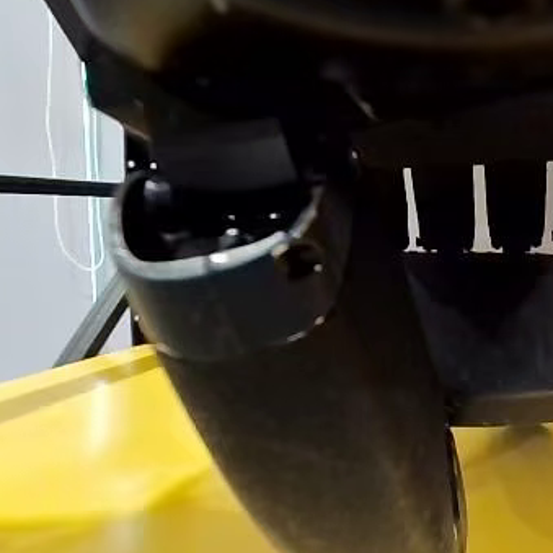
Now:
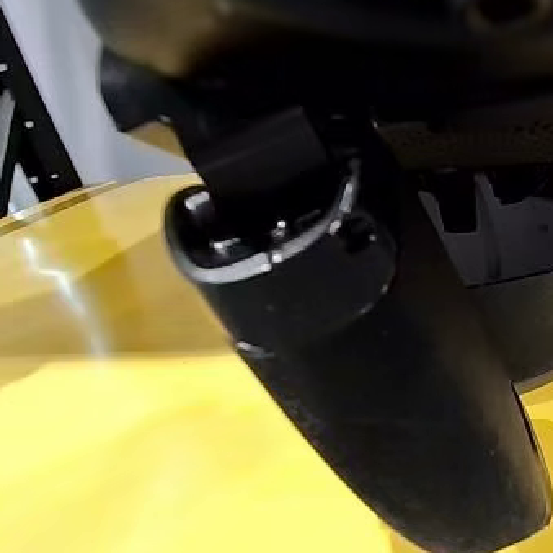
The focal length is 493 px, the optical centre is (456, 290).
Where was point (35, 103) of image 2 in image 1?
hidden
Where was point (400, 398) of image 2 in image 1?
on the gripper
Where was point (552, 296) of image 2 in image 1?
moved
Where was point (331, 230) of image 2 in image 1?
moved
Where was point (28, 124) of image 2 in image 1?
hidden
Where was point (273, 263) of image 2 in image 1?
moved
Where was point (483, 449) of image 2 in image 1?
on the gripper
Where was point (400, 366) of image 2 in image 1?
on the gripper
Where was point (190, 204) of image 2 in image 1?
on the gripper
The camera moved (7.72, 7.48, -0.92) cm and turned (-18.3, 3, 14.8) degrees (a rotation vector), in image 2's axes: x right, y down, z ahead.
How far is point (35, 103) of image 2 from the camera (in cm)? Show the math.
In image 1: hidden, so can't triangulate
Estimated depth ≈ 58.9 cm
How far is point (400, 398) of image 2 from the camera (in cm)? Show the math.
In image 1: it moves with the camera, so can't triangulate
Estimated depth ≈ 6.8 cm
